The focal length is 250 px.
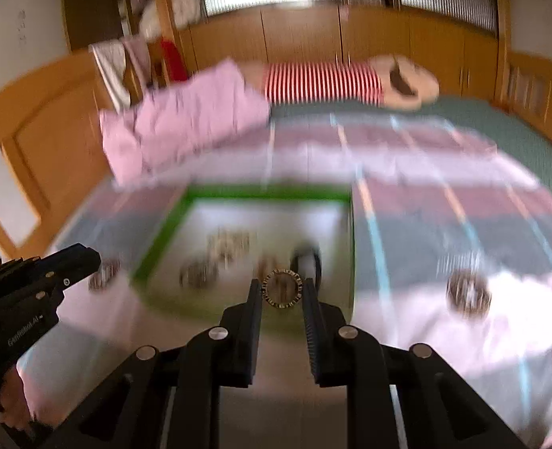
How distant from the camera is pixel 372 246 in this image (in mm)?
353

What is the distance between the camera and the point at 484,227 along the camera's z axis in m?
0.333

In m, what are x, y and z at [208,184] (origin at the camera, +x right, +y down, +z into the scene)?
(-0.157, -0.092, 0.551)

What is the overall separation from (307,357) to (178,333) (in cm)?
17.1

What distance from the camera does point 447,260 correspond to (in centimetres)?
30.4

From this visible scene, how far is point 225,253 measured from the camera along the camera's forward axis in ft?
1.264

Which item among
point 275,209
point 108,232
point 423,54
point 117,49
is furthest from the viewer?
point 423,54

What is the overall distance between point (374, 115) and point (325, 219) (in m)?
0.576

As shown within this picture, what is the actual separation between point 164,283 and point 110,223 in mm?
292

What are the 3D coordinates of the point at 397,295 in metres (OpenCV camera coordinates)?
(0.160, 0.094, 0.286)

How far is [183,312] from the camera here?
0.295 metres

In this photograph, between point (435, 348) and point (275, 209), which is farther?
point (275, 209)

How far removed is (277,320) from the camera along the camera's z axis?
277 millimetres

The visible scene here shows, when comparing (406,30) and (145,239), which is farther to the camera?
(406,30)

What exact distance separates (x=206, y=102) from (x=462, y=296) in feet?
2.622

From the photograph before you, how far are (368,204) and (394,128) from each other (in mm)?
409

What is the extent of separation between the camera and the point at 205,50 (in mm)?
1023

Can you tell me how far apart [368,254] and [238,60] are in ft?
3.961

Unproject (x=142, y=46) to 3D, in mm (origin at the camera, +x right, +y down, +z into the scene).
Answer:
(-553, -724, 692)

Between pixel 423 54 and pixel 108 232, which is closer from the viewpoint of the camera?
pixel 108 232

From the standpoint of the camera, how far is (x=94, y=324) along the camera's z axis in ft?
0.984

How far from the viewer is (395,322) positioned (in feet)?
0.850

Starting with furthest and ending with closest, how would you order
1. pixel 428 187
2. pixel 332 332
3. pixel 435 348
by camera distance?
pixel 428 187, pixel 435 348, pixel 332 332
